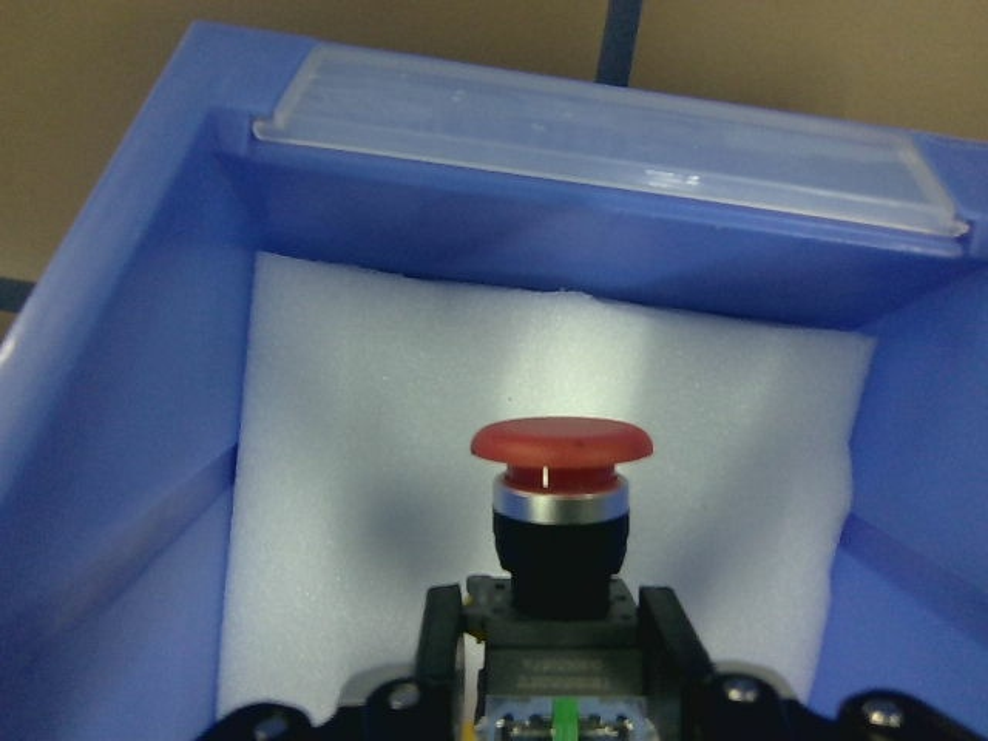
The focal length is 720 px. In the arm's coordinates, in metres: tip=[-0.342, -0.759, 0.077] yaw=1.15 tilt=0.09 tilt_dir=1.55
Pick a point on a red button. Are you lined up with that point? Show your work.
Red button: at (553, 454)
Spot straight below the gripper: (550, 630)
Error right in the picture ≈ 0.001 m
Error up in the picture ≈ 0.042 m
Picture right, in the arm's axes = (cos(yaw), sin(yaw)) = (cos(1.15), sin(1.15)) = (0.408, 0.913)
Picture up, in the arm's axes = (-sin(yaw), cos(yaw)) = (-0.913, 0.408)
Move = error right * picture right + error up * picture up = 0.001 * (0.408, 0.913) + 0.042 * (-0.913, 0.408) = (-0.038, 0.018) m
Target = tip + move = (-0.342, -0.759) + (-0.038, 0.018) = (-0.380, -0.741) m
Length of the move = sqrt((-0.038)^2 + 0.018^2) = 0.042 m
Lined up (within 0.02 m)? 0.042 >= 0.02, so no
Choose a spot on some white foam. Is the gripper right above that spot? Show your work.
White foam: at (378, 371)
Spot straight below the gripper: (550, 630)
Error right in the picture ≈ -0.039 m
Error up in the picture ≈ 0.057 m
Picture right, in the arm's axes = (cos(yaw), sin(yaw)) = (cos(1.15), sin(1.15)) = (0.408, 0.913)
Picture up, in the arm's axes = (-sin(yaw), cos(yaw)) = (-0.913, 0.408)
Move = error right * picture right + error up * picture up = -0.039 * (0.408, 0.913) + 0.057 * (-0.913, 0.408) = (-0.068, -0.012) m
Target = tip + move = (-0.342, -0.759) + (-0.068, -0.012) = (-0.410, -0.771) m
Length of the move = sqrt((-0.068)^2 + (-0.012)^2) = 0.069 m
Lined up (within 0.02 m)? 0.069 >= 0.02, so no
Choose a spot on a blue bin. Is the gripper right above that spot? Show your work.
Blue bin: at (121, 355)
Spot straight below the gripper: (550, 630)
Error right in the picture ≈ -0.076 m
Error up in the picture ≈ 0.066 m
Picture right, in the arm's axes = (cos(yaw), sin(yaw)) = (cos(1.15), sin(1.15)) = (0.408, 0.913)
Picture up, in the arm's axes = (-sin(yaw), cos(yaw)) = (-0.913, 0.408)
Move = error right * picture right + error up * picture up = -0.076 * (0.408, 0.913) + 0.066 * (-0.913, 0.408) = (-0.091, -0.042) m
Target = tip + move = (-0.342, -0.759) + (-0.091, -0.042) = (-0.433, -0.801) m
Length of the move = sqrt((-0.091)^2 + (-0.042)^2) = 0.100 m
Lined up (within 0.02 m)? 0.100 >= 0.02, so no
